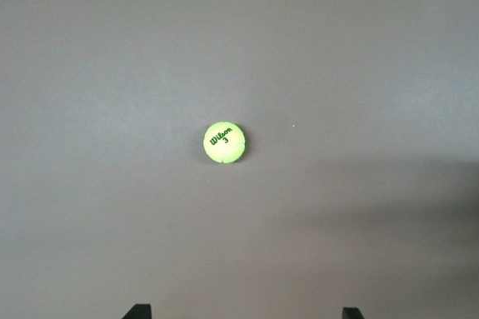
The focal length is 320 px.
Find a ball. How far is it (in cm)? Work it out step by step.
Pixel: (225, 137)
Edge pixels: (203, 142), (245, 142)
Size in pixels = 245 - 203 = 42 px
Actual size ≈ 6.8 cm
Depth = focal length · actual size / size in pixels = 320 · 6.8 / 42 = 51.8 cm
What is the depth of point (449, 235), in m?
0.611
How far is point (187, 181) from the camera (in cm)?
59.1
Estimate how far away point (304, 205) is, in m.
0.600
